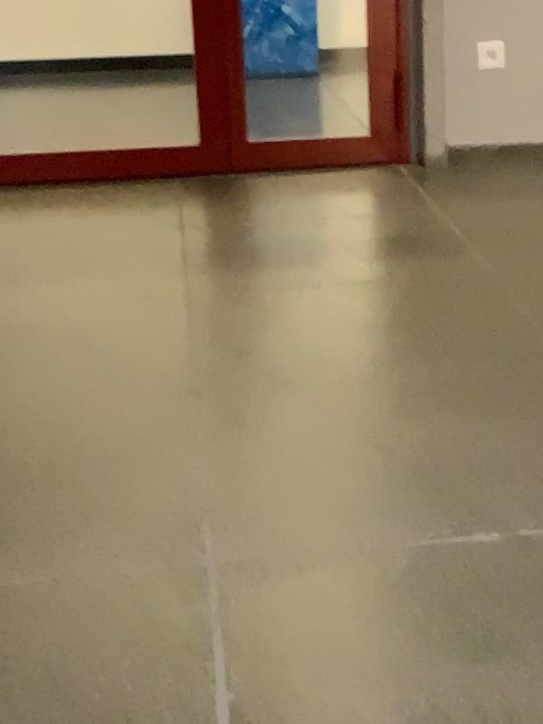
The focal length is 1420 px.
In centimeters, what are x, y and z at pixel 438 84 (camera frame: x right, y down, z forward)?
(54, -89, 450)

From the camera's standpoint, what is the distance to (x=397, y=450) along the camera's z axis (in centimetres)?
234

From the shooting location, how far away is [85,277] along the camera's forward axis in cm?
348

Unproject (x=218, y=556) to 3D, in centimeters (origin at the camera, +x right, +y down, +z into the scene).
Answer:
(-7, 27, 201)

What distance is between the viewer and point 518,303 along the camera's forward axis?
3.08 metres

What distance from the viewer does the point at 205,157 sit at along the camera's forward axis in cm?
455

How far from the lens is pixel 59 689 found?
5.58 ft

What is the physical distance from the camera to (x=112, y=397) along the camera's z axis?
2.66 m

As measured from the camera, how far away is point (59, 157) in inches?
180

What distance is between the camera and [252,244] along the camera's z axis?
3.71 metres

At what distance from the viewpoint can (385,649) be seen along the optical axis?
5.73 feet
